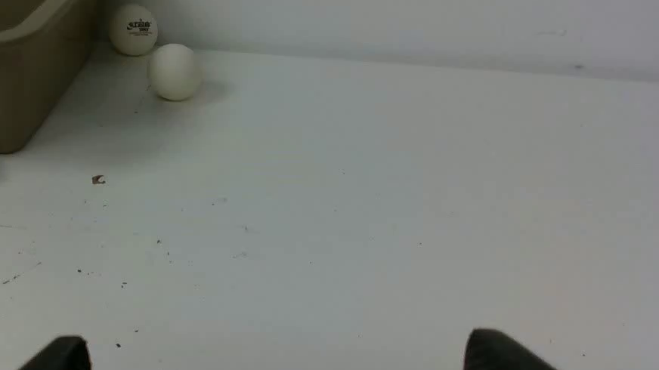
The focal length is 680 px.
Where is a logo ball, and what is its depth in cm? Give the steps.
Position in the image: (133, 29)
Edge pixels: (133, 4), (133, 56)
Size in the image = 56 - 4 = 52 px
True size ≈ 4.0 cm
Depth = focal length × true size / size in the image = 680 × 4.0 / 52 = 52.3 cm
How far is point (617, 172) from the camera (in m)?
0.45
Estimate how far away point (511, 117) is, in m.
0.51
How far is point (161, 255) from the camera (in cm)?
37.0
